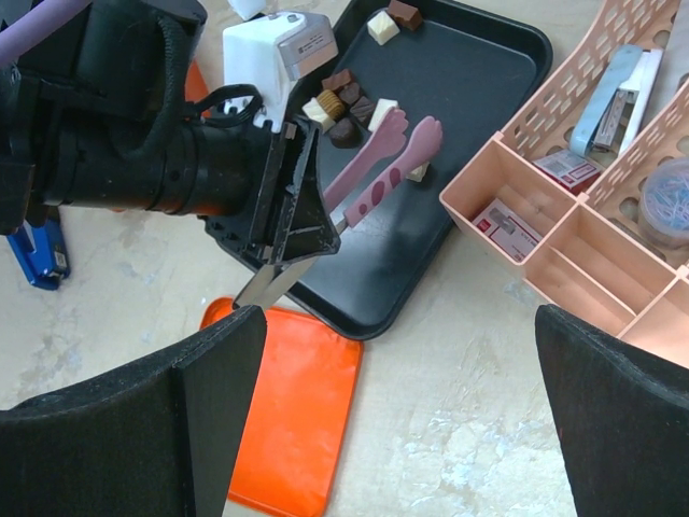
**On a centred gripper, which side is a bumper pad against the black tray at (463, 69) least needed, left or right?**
left

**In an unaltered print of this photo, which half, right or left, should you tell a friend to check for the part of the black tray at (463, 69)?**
right

